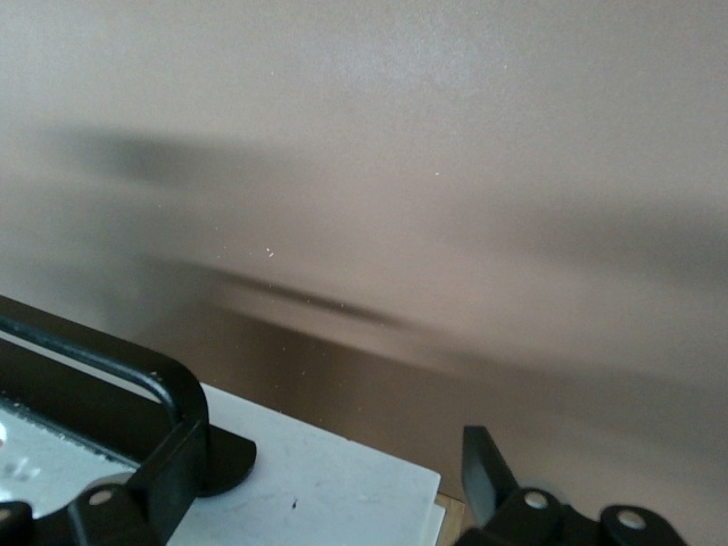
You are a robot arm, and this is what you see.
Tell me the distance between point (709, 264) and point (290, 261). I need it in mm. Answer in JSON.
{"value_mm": 231}
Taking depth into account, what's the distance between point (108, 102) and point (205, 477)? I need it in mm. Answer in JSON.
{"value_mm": 286}
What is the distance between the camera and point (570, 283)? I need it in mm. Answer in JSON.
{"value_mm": 234}
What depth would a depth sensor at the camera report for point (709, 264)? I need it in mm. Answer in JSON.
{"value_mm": 208}
